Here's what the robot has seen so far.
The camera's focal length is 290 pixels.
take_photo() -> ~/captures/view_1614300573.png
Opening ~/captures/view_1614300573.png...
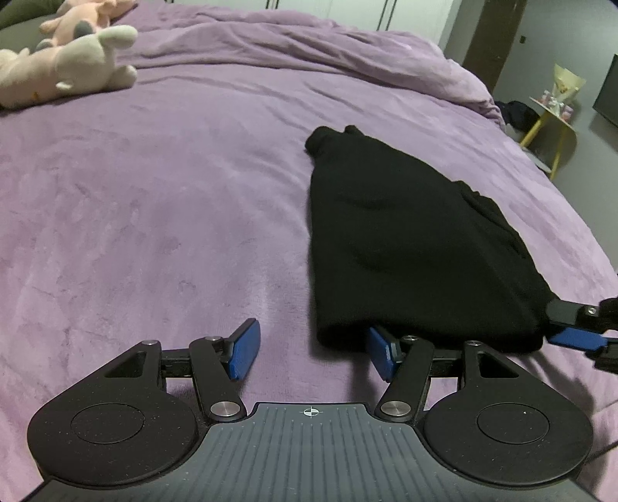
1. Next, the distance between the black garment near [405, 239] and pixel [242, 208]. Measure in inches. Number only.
5.1
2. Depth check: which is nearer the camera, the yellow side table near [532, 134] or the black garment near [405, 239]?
black garment
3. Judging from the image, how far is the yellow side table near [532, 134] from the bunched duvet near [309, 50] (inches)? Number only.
70.2
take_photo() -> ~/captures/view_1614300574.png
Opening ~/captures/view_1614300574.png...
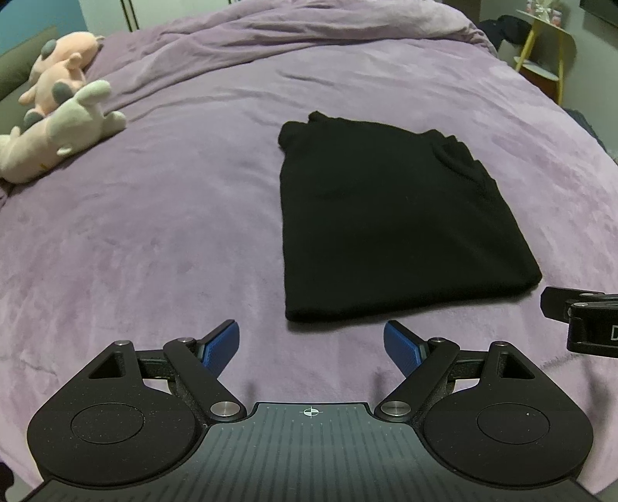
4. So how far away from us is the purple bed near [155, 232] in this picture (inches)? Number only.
11.7
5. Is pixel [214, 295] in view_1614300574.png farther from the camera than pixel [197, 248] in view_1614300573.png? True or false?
True.
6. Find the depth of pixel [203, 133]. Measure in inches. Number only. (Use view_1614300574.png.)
16.7
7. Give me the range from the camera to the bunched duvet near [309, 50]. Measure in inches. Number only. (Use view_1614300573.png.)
25.9
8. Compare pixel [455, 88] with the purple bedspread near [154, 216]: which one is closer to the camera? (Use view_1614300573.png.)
purple bedspread near [154, 216]
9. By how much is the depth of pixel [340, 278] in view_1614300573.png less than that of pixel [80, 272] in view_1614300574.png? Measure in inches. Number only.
4.2
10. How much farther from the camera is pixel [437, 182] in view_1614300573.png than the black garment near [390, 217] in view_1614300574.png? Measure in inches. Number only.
1.7
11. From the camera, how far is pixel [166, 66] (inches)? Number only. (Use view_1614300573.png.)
22.0
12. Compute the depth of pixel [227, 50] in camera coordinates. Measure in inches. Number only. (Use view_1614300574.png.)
24.8
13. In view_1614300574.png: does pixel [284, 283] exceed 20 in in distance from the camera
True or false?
False.
